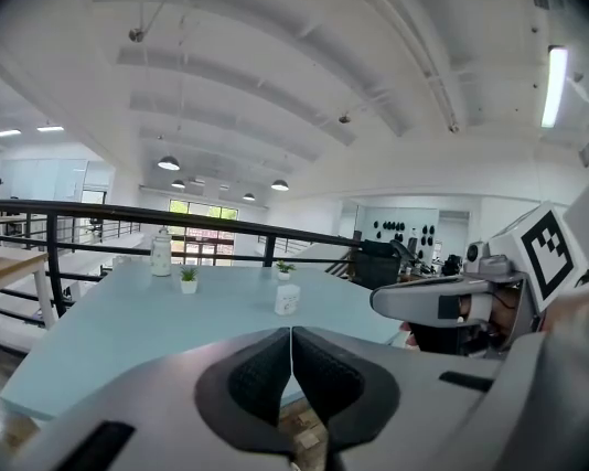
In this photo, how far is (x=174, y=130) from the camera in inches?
143.77

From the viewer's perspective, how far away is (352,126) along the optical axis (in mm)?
3524

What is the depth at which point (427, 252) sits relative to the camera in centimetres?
405.9

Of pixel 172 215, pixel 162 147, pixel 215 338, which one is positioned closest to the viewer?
pixel 215 338

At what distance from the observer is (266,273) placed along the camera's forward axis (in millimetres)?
905

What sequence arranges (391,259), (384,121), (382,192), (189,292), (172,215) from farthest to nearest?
(382,192), (384,121), (391,259), (172,215), (189,292)

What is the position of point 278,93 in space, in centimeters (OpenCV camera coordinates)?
(-30.6, -294.2, 289.2)

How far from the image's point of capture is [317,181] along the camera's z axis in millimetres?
5236

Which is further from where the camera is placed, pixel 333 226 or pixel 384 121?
pixel 333 226

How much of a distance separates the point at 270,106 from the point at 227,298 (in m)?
4.105

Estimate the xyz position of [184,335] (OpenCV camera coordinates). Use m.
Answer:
(-0.231, 0.209, 0.276)

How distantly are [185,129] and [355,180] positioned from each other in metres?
4.773

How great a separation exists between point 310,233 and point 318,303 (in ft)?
2.744

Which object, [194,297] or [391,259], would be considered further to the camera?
[391,259]

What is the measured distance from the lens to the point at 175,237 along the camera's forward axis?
5802mm

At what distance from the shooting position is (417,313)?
105mm

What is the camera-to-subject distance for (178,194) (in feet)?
17.918

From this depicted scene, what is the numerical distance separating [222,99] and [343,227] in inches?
205.81

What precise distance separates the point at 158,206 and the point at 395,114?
25.038ft

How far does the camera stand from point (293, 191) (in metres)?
6.133

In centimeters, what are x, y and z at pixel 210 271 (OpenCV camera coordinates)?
(-40.7, 17.2, 73.9)

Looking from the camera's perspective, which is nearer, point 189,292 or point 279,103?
point 189,292

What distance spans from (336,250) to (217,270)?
306.9 centimetres
